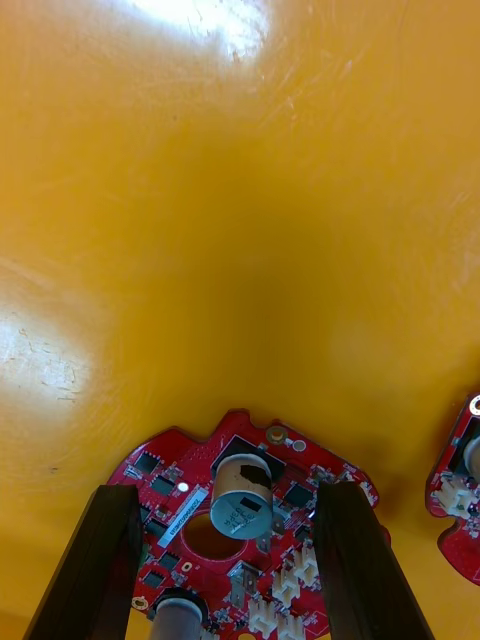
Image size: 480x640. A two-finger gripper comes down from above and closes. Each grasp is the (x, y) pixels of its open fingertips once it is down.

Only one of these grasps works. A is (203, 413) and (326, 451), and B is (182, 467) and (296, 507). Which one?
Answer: B

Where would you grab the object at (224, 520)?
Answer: [[175, 472], [311, 489]]

